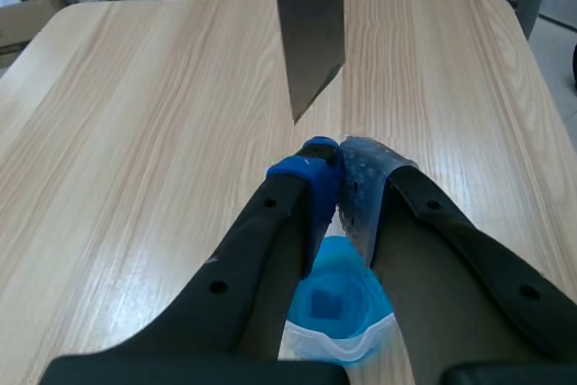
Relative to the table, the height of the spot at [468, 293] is twenty-two centimetres.
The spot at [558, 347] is twenty-three centimetres above the table.
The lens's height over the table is twenty-nine centimetres.
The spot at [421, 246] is twenty-one centimetres above the table.
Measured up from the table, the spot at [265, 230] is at twenty-two centimetres.
